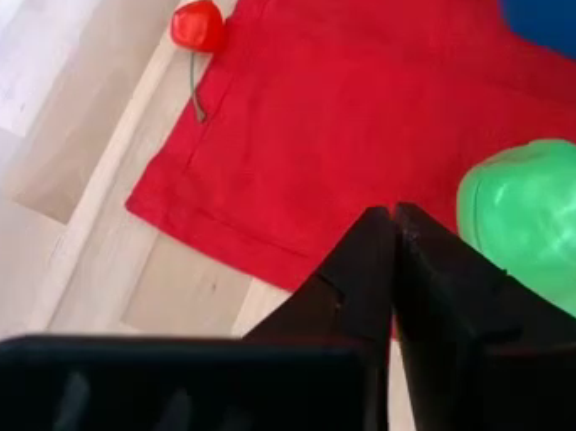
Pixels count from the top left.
Left or right: which way must the jaws travel to line up with the green fruit seen at [544, 221]?
Answer: The green fruit seen at [544, 221]? right.
tool tip to the small red fruit seen at [196, 26], in tool frame
Answer in centimetres.
Answer: Head 6.8 cm left, 2.0 cm up and 14.5 cm forward.
Along the direction of approach, how far does the green fruit seen at [544, 221] lie ahead of the tips? Answer in centimetres.
Answer: Something like 4.6 cm.
